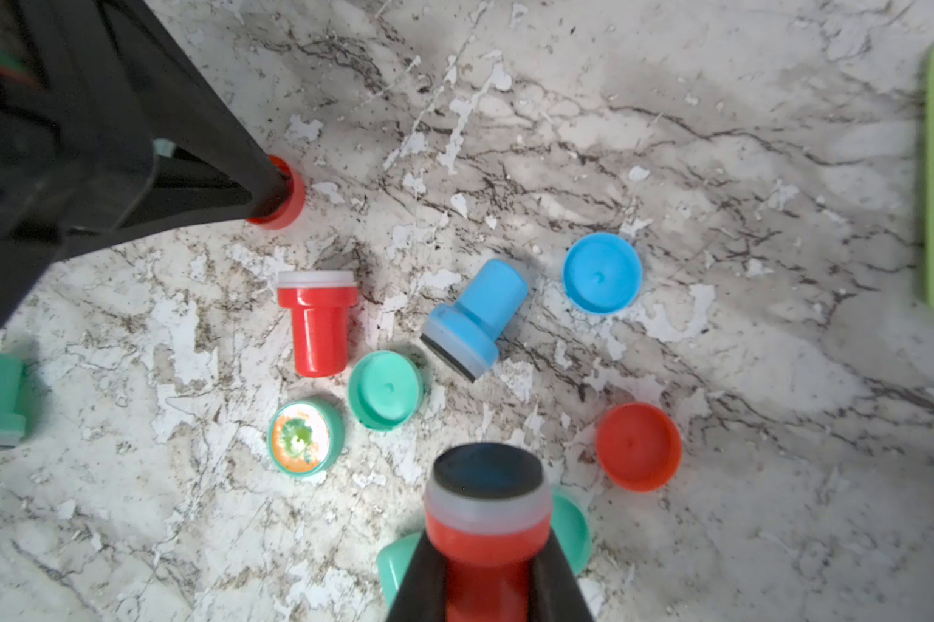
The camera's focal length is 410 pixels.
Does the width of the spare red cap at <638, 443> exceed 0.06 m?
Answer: No
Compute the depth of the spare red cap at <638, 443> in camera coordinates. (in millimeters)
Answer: 137 mm
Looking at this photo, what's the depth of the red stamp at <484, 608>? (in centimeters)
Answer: 7.6 cm
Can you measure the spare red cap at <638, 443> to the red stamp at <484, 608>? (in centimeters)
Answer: 8.1 cm
